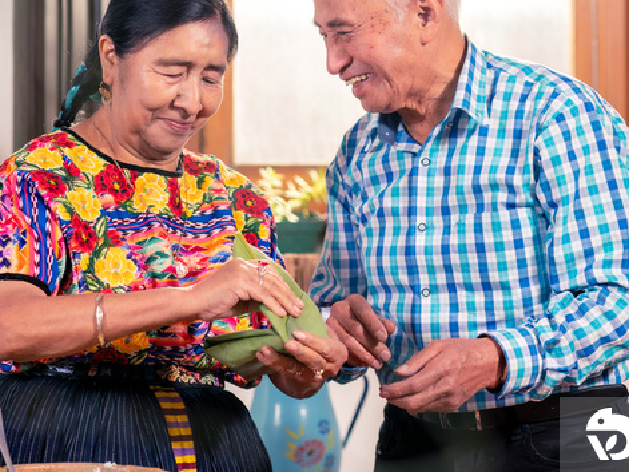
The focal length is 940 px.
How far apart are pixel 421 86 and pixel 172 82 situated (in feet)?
1.49

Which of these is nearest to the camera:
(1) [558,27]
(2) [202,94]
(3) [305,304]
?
(3) [305,304]

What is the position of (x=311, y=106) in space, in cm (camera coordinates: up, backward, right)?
(50, -362, -1)

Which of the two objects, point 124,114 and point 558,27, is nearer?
point 124,114

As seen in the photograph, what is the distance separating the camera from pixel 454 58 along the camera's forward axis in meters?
1.76

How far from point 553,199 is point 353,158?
462 millimetres

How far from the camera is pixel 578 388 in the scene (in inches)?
63.5

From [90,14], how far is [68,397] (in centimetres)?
151

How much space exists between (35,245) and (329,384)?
184cm

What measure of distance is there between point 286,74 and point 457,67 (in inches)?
75.0

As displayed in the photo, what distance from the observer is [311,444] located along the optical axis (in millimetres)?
2929

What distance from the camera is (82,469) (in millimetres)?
1139

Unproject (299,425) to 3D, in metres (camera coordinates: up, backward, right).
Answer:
(-0.59, -2.94, -0.05)

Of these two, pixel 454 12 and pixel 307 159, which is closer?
pixel 454 12

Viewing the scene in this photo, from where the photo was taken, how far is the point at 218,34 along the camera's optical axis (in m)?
1.66

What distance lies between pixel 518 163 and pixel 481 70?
211 mm

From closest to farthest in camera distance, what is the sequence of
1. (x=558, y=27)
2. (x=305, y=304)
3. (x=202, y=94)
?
(x=305, y=304) → (x=202, y=94) → (x=558, y=27)

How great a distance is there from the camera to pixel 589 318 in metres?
1.46

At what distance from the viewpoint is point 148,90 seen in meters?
1.62

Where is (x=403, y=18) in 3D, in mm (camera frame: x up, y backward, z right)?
(394, -1694, 162)

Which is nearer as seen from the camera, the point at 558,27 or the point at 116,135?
the point at 116,135

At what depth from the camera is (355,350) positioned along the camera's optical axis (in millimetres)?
1631

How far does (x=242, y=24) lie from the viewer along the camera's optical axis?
357 cm
